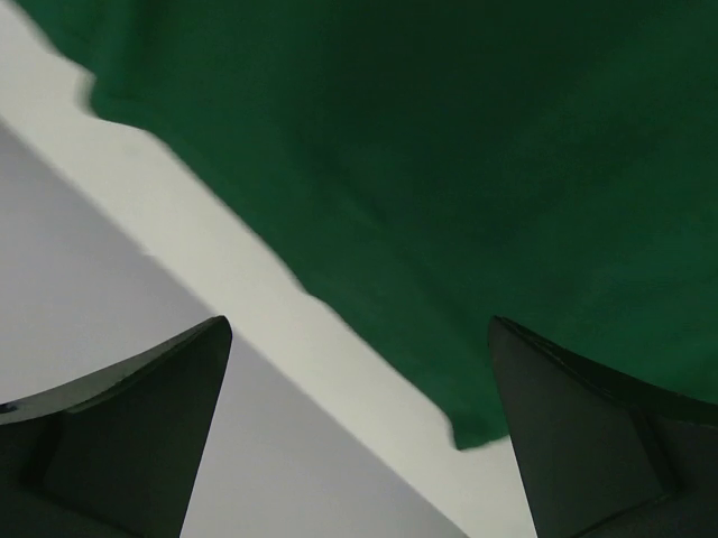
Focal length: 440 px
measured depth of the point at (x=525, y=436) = 12 cm
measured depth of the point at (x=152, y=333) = 41 cm
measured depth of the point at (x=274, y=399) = 43 cm
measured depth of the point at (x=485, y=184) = 17 cm
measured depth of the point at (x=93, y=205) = 41 cm
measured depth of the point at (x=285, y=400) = 42 cm
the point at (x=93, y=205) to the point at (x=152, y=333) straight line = 13 cm
